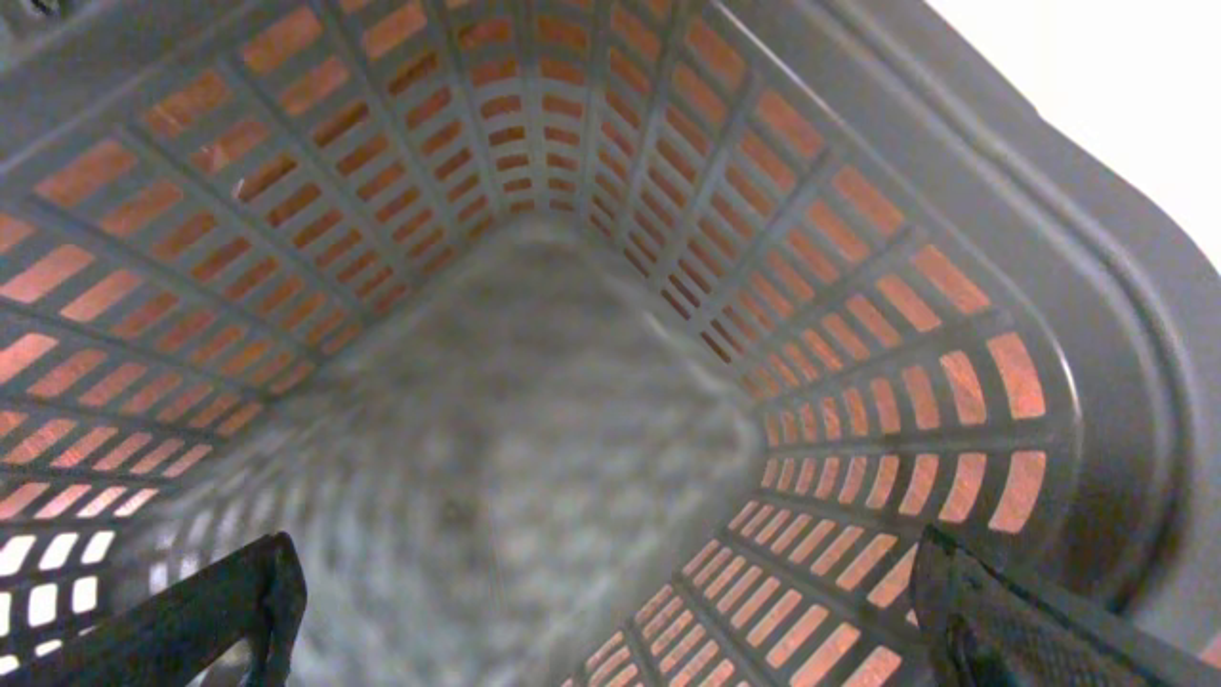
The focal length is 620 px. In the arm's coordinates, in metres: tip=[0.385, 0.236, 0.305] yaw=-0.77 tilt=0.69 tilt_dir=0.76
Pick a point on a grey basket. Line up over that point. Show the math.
Grey basket: pixel (739, 193)
Spot straight below the gripper: (592, 512)
Error right in the image ≈ 0.054 m
Error up in the image ≈ 0.126 m
Image right, in the arm's axes = (cos(yaw), sin(yaw)) = (cos(-0.77), sin(-0.77)) = (0.718, -0.696)
Image up, in the arm's axes = (-sin(yaw), cos(yaw)) = (0.696, 0.718)
Move = error right * image right + error up * image up = 0.054 * (0.718, -0.696) + 0.126 * (0.696, 0.718) = (0.126, 0.053) m
Goal = tip + move = (0.385, 0.236) + (0.126, 0.053) = (0.511, 0.289) m
Distance to move = sqrt(0.126^2 + 0.053^2) = 0.137 m
Lined up before moving (within 0.02 m)? 0.137 >= 0.02, so no
